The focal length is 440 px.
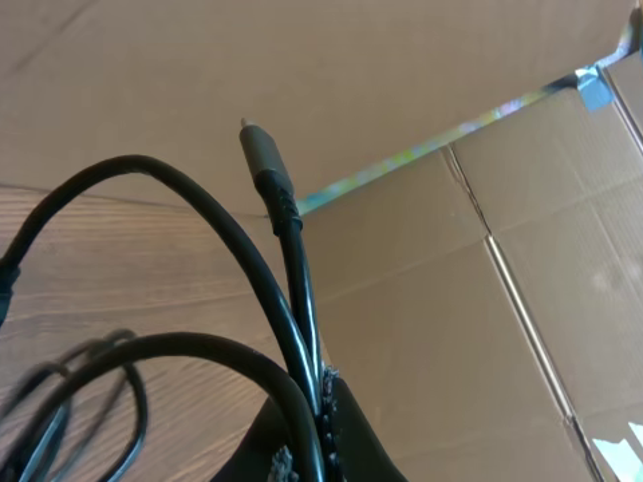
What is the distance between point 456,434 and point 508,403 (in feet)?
0.421

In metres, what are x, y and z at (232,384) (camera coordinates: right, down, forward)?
(-0.142, 0.229, 0.692)

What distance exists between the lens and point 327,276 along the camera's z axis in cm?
103.9

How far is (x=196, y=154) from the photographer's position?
0.603m

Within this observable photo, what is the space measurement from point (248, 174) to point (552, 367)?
2.252 feet

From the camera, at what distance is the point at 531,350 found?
862mm

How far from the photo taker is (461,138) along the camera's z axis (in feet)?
3.032

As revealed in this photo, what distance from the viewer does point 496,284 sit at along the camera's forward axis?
889 mm

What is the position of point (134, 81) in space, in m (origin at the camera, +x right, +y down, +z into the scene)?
(-0.180, -0.154, 0.415)

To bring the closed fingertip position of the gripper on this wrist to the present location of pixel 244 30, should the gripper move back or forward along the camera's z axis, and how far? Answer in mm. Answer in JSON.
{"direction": "forward", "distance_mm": 311}

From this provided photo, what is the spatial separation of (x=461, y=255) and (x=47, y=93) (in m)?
0.776

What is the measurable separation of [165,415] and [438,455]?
629mm

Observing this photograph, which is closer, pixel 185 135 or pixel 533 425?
pixel 185 135

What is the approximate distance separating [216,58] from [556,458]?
3.029ft

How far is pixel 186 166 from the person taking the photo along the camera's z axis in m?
0.623

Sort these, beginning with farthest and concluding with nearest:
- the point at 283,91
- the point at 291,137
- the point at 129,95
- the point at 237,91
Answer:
the point at 291,137 → the point at 283,91 → the point at 237,91 → the point at 129,95

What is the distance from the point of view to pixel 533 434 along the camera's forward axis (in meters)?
0.858

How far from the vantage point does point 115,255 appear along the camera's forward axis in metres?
0.592

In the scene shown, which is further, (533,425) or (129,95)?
(533,425)

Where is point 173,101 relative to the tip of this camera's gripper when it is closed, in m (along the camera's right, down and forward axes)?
(-0.158, -0.185, 0.373)

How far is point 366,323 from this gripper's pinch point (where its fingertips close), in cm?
92.0

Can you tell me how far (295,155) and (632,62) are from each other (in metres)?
0.650

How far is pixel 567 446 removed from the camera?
83.6cm

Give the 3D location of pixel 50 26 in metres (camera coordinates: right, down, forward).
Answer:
(-0.204, -0.162, 0.323)

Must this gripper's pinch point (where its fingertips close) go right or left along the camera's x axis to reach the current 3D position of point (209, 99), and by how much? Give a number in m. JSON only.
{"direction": "left", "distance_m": 0.124}

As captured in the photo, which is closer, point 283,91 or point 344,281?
point 283,91

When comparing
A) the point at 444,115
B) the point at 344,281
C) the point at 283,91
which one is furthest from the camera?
the point at 344,281
